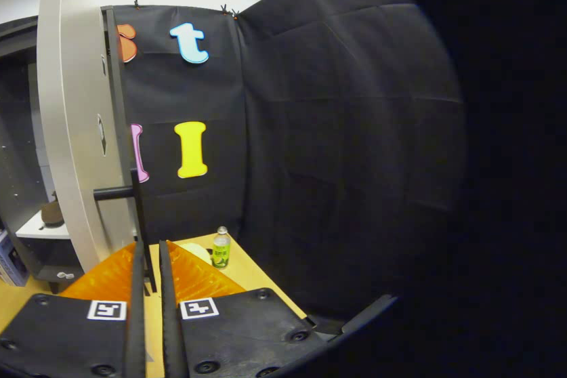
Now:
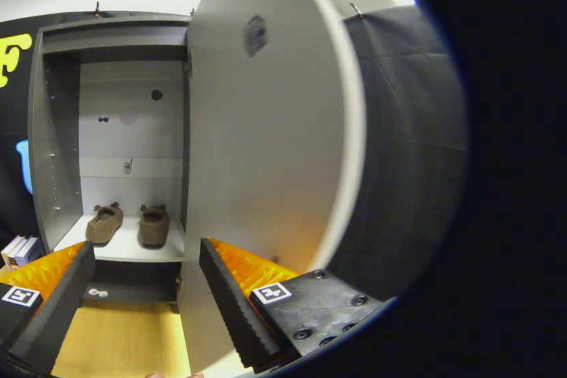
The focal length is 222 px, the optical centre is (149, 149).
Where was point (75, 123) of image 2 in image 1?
[28, 118]
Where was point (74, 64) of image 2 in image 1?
[21, 66]
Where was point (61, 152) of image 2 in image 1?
[14, 144]
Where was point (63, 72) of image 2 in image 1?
[11, 75]
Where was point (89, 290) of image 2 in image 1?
[57, 274]
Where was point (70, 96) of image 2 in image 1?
[18, 95]
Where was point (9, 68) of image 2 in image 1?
out of view
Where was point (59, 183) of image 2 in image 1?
[15, 173]
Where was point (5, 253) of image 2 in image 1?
out of view
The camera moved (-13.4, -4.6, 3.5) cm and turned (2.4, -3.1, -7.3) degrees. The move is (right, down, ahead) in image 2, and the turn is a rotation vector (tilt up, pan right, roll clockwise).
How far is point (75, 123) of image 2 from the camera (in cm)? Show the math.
Same point in image 1: (28, 118)
Lens distortion: too large to triangulate
Estimated depth ≈ 68.4 cm
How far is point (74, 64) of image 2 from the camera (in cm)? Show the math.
Same point in image 1: (21, 66)
Lens distortion: too large to triangulate
Estimated depth ≈ 63.8 cm
